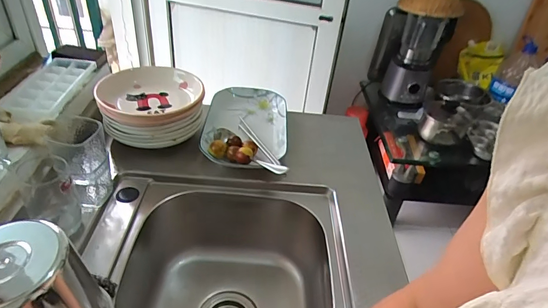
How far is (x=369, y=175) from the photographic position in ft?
2.592

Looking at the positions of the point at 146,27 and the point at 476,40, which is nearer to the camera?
the point at 476,40

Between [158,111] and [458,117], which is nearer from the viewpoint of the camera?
[158,111]

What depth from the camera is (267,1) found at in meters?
1.567

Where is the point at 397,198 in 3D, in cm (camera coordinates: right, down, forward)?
(52.6, 18.8, 157.2)

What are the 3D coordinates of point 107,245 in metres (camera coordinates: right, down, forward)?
(-0.302, 0.166, 0.670)

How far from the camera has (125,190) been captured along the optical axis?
688mm

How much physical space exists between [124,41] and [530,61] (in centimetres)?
217.1

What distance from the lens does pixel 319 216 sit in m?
0.686

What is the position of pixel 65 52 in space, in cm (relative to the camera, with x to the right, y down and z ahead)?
(-47.8, -23.3, 84.9)

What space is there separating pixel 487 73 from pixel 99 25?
2.368 meters

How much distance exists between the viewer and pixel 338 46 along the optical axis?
4.628 feet

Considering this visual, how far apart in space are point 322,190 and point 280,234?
0.442ft

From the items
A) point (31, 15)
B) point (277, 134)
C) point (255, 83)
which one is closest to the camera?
point (277, 134)

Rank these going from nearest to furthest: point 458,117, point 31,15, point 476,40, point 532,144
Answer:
point 532,144, point 31,15, point 458,117, point 476,40

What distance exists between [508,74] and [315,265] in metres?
1.289

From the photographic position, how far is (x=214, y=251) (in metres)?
0.769

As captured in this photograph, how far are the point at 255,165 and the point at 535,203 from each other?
0.523m

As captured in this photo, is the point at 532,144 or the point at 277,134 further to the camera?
the point at 277,134

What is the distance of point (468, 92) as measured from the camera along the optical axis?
5.422 ft

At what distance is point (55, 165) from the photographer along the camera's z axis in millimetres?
568

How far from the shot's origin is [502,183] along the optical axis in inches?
9.39

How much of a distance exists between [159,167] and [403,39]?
1.237 meters
